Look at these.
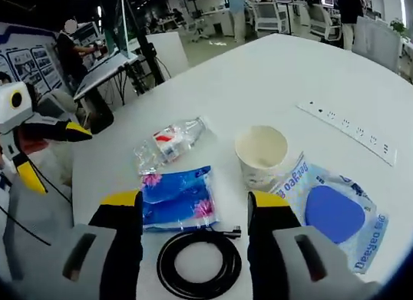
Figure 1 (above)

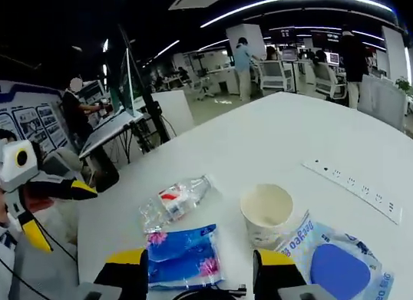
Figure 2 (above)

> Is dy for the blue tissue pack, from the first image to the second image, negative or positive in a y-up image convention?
negative
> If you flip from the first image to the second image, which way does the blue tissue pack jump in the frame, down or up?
down
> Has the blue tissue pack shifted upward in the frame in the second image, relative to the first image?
no
